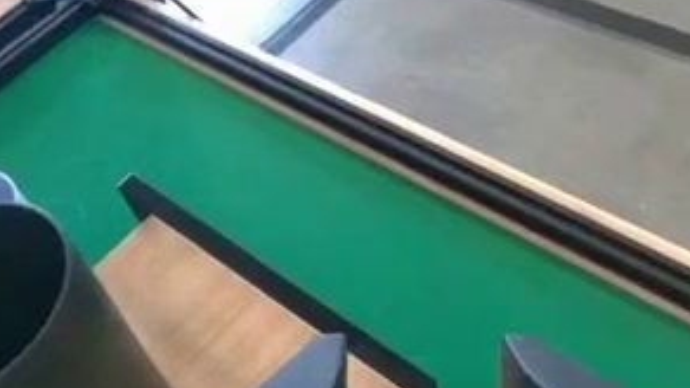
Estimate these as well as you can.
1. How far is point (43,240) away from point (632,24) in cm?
191 cm.
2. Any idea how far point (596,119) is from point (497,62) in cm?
31 cm.
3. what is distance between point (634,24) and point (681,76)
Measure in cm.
22 cm.
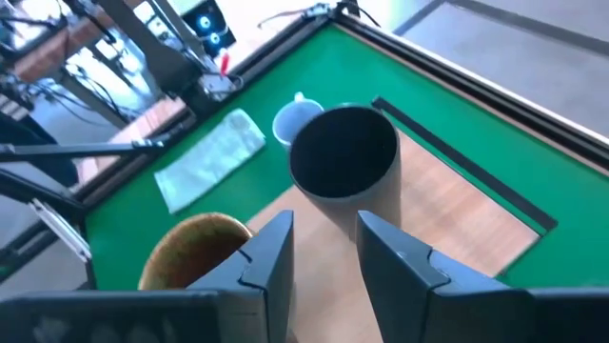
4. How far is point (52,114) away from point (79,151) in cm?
202 cm.
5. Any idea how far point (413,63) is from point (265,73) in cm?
33 cm.
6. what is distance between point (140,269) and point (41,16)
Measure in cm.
158 cm.
